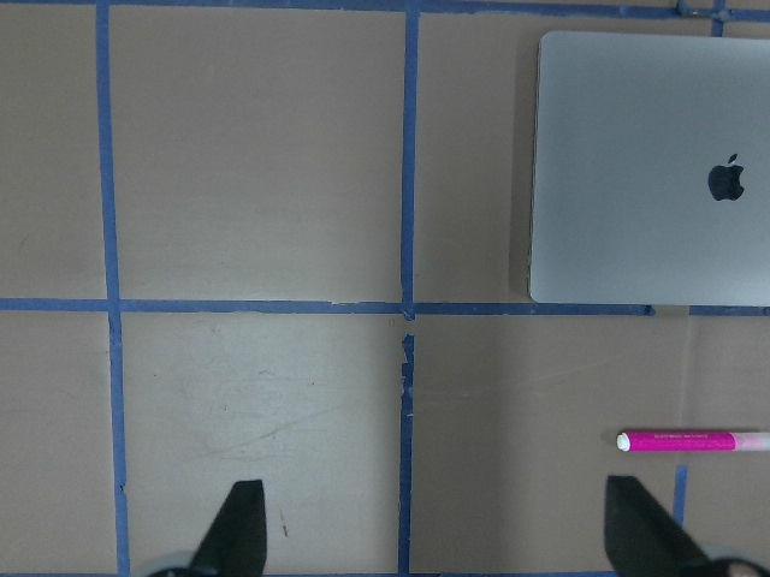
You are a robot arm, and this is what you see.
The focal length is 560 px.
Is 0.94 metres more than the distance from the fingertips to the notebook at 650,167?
yes

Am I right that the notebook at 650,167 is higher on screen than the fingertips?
yes

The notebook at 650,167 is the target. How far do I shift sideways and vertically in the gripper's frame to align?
0.195 metres to the right, 0.123 metres up

